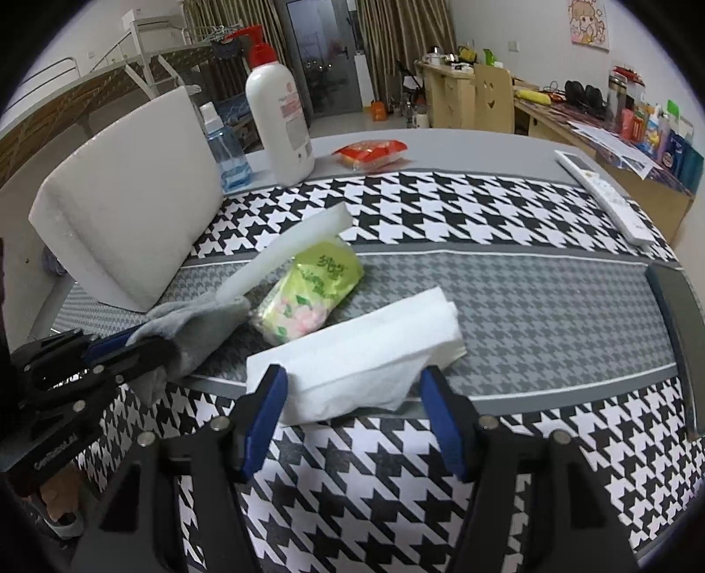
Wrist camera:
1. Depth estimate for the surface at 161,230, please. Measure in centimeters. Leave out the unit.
19.6
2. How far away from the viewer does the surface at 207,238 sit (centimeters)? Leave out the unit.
25.0
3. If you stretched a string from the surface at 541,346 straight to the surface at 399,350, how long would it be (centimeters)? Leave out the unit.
9.0
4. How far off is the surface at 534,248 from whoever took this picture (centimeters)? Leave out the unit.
17.1
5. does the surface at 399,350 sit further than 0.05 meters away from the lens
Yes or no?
Yes.
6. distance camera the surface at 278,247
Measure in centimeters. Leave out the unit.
14.3
